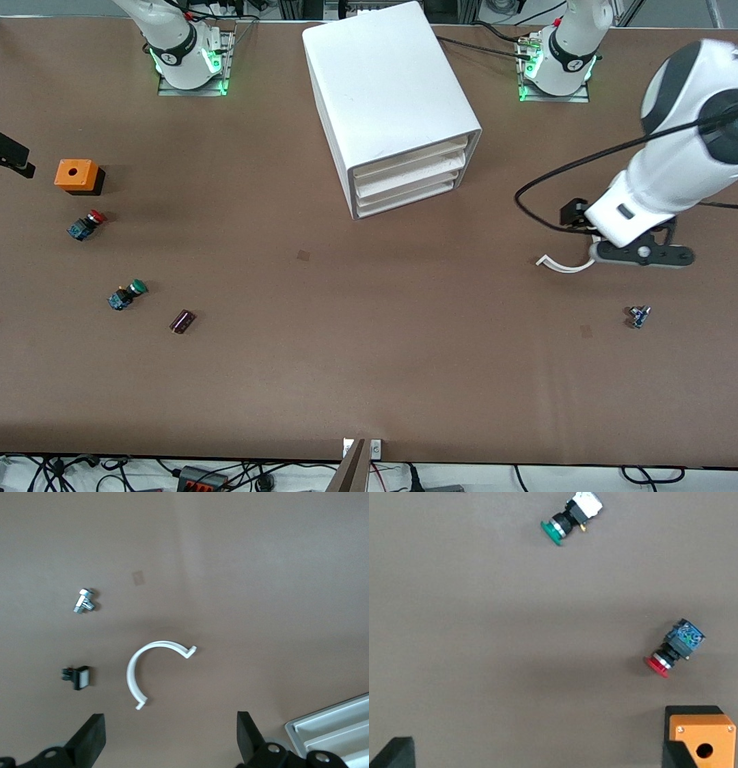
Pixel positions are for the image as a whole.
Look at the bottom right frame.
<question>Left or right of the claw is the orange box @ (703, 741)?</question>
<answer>Measured against the claw, the orange box @ (703, 741) lies right.</answer>
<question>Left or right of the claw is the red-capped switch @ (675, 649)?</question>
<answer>Measured against the claw, the red-capped switch @ (675, 649) lies right.</answer>
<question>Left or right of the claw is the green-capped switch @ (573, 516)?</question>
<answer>Measured against the claw, the green-capped switch @ (573, 516) lies right.</answer>
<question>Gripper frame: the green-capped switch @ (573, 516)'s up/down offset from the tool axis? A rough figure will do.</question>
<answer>In tool coordinates, the vertical delta from the gripper's pointing axis to the green-capped switch @ (573, 516) is 12 centimeters up.</answer>
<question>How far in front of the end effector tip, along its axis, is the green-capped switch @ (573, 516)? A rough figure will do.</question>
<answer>The approach depth from the fingertips to the green-capped switch @ (573, 516) is about 38 centimeters.</answer>
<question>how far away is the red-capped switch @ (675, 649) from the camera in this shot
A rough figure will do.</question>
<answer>Measured from the camera, the red-capped switch @ (675, 649) is 55 centimeters away.</answer>
